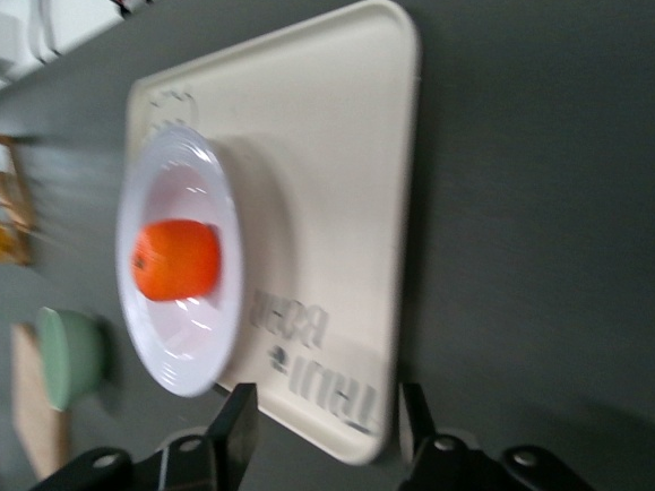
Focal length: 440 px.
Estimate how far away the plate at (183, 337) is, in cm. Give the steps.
Actual size ≈ 21.3 cm
Edge pixels: (180, 127), (180, 395)
Apparent size = 395 - 127 = 268 px
Distance from the camera = focal length × actual size / apparent size = 440 × 21.3 / 268 = 35.0 cm
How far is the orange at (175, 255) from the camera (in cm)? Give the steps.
Actual size ≈ 6.3 cm
Edge pixels: (169, 219), (182, 297)
Apparent size = √((182 - 169)² + (297 - 219)²) = 79 px
Distance from the camera = focal length × actual size / apparent size = 440 × 6.3 / 79 = 35.1 cm
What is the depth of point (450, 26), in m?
0.21
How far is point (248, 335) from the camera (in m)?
0.34
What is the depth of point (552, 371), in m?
0.19
